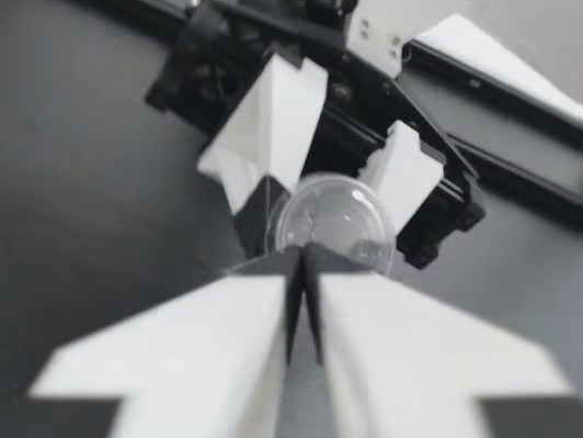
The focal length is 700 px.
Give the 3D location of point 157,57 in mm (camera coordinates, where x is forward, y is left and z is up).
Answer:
(546, 104, 125)

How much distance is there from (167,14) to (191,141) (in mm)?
130

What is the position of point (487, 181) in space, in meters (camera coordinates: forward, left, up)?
(0.625, -0.175, 0.033)

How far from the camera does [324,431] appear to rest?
374 mm

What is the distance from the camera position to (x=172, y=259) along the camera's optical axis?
41.2 cm

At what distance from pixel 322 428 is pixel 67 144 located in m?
0.23

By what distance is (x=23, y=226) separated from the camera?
384 millimetres

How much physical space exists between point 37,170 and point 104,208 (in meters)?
0.04

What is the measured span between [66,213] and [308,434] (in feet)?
0.61

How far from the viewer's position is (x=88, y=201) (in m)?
0.42

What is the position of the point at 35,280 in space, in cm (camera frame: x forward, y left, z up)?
(36.4, 13.4, -3.2)

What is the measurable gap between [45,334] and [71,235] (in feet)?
0.22

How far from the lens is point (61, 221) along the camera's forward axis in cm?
39.7

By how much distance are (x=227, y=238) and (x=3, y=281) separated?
0.449 feet

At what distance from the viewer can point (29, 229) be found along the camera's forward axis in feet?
1.26

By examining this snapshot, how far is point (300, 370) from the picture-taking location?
1.293ft

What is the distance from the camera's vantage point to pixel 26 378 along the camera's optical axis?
326mm

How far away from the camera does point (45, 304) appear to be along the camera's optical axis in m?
0.36

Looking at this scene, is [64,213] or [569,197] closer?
[64,213]

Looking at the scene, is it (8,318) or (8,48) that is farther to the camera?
(8,48)
